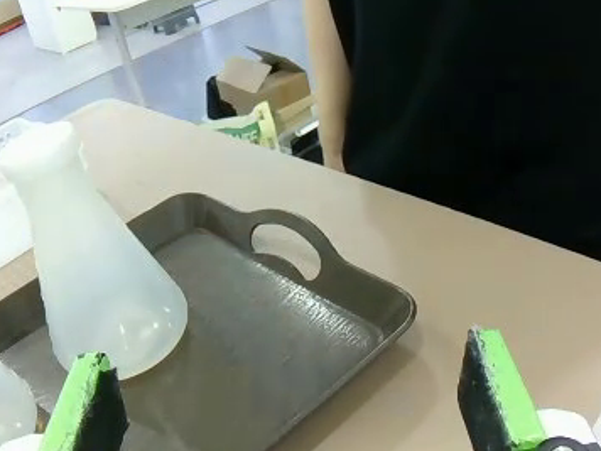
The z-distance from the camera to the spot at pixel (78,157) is 35.7 centimetres.
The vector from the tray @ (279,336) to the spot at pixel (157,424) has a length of 10.2 centimetres.
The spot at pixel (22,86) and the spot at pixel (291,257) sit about 446.3 centimetres from each other.
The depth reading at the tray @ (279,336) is 41.5 centimetres.
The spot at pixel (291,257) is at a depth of 48.0 centimetres.
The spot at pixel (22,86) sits 426.4 centimetres from the camera.
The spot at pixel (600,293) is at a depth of 38.4 centimetres.
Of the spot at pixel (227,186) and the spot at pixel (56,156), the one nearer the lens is the spot at pixel (56,156).
